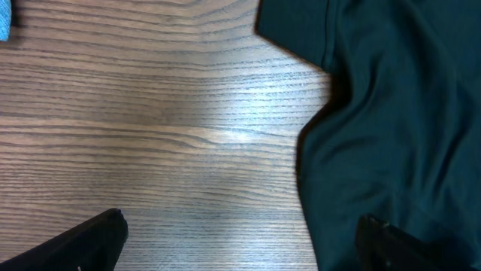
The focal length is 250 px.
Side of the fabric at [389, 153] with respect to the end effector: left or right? right
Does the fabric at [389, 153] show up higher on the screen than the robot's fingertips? yes
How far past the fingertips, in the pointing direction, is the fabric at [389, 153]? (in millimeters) 126
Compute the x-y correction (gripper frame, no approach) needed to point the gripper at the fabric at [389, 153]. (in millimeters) 140 to the right / 43 down
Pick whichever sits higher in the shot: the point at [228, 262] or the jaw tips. the jaw tips
